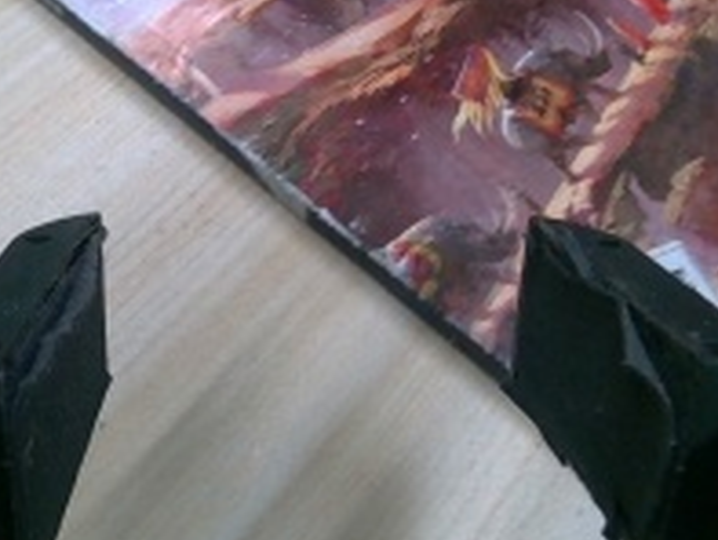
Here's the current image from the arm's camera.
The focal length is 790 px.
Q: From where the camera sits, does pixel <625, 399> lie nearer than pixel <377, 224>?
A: yes
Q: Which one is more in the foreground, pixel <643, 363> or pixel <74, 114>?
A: pixel <643, 363>
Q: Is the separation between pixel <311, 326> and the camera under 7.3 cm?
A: no
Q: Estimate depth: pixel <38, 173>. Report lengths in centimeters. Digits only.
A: 13.8
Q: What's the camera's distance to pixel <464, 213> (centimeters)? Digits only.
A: 14.7
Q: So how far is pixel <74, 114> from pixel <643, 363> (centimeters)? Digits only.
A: 11.3
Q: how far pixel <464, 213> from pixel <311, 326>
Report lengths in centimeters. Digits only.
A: 3.5
